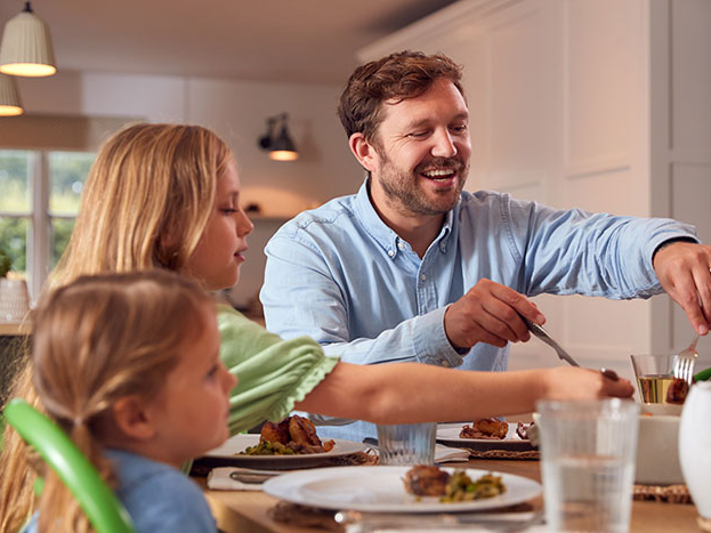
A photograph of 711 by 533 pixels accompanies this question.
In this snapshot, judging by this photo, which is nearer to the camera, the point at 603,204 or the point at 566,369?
the point at 566,369

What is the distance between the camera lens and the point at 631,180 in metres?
3.88

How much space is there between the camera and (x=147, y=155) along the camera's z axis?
3.91 ft

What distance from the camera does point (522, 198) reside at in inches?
184

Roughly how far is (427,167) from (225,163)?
0.84 metres

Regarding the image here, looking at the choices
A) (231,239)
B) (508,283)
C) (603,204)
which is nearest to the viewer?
(231,239)

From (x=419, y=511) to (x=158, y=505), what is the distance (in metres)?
0.23

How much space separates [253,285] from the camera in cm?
799

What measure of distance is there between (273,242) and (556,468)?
1.25 metres

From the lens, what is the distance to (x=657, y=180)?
12.4 ft

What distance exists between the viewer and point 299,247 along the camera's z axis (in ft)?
6.19

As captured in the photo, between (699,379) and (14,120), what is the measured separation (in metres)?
7.14

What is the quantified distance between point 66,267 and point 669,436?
73 centimetres

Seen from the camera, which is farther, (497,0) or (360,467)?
(497,0)

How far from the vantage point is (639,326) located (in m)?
3.81

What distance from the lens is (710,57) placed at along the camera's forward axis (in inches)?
154

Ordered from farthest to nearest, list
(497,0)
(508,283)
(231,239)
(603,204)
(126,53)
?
(126,53)
(497,0)
(603,204)
(508,283)
(231,239)

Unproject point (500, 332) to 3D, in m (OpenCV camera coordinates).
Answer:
(0.21, 0.10, 1.38)

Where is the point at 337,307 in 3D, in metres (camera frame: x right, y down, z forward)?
(-0.03, 0.08, 1.76)

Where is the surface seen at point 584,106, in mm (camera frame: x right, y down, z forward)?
(1021, -711, 4225)

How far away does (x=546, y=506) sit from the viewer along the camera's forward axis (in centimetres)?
79

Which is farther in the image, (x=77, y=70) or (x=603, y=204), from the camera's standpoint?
(x=77, y=70)

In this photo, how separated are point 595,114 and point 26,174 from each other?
513 centimetres
